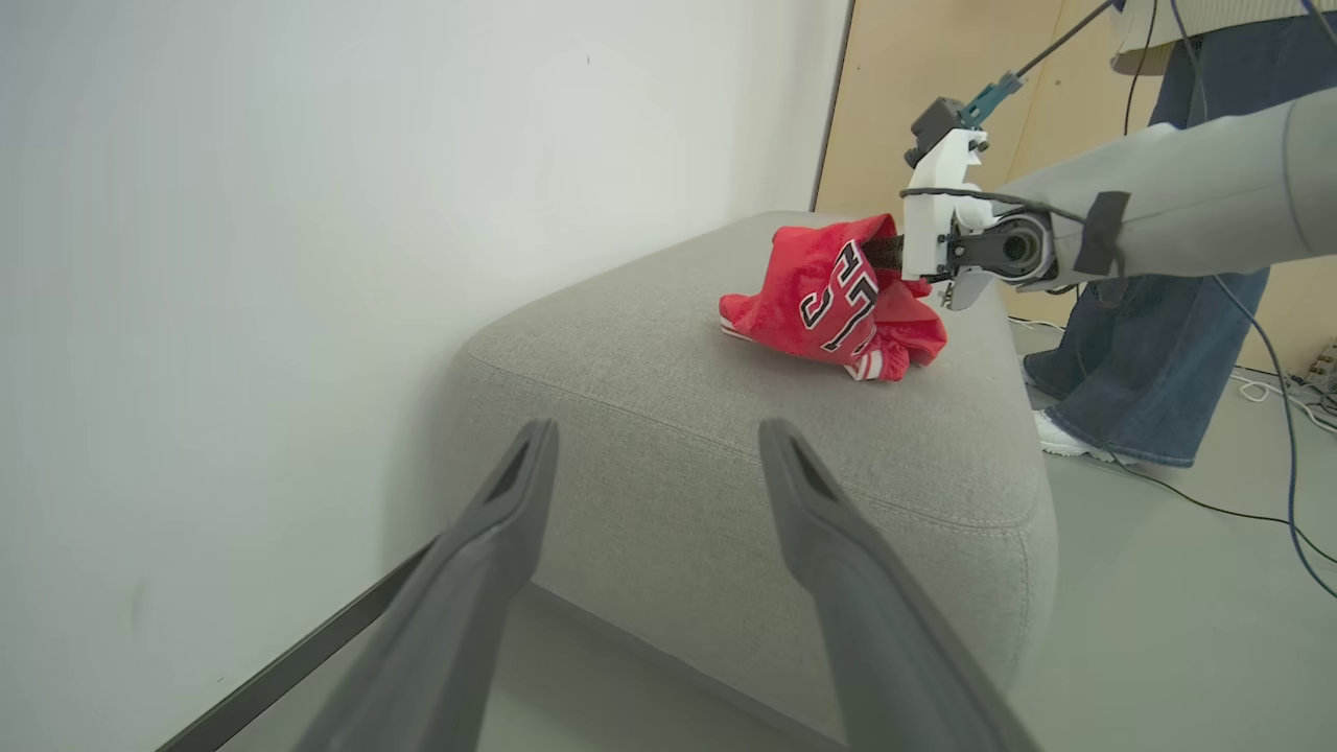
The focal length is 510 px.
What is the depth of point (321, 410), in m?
0.44
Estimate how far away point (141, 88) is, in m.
0.28
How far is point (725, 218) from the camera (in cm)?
109.1
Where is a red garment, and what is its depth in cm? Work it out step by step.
Position in the image: (772, 300)
Edge pixels: (821, 228), (838, 365)
Span in pixels = sqrt((838 - 821)^2 + (365 - 228)^2) = 138 px
Physical span: about 10.2 cm
Distance = focal length * physical span / span in pixels = 510 * 10.2 / 138 = 37.7 cm
